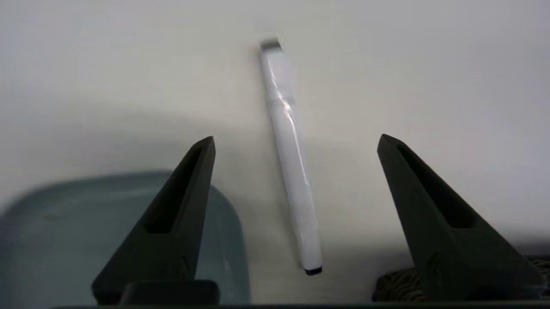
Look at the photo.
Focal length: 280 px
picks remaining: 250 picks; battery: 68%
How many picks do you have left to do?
250 picks
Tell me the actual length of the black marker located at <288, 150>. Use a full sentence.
Lengthwise, the black marker located at <288, 150> comes in at around 16.1 cm.
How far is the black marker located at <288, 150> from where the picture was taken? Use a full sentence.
From the viewpoint of this photo, the black marker located at <288, 150> is 17.9 cm away.
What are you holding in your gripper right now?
Nothing, the gripper is empty.
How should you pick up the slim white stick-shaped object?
Close the jaws gently across its narrow middle so it doesn't roll or slip away.
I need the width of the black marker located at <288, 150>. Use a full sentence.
In reality, the black marker located at <288, 150> is 1.6 cm wide.
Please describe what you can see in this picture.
Two black gripper jaws are open above a pale surface where a slim white marker-like object with dark ends lies, with a smooth grey-teal rounded item at the left and a dark textured item at the lower right.
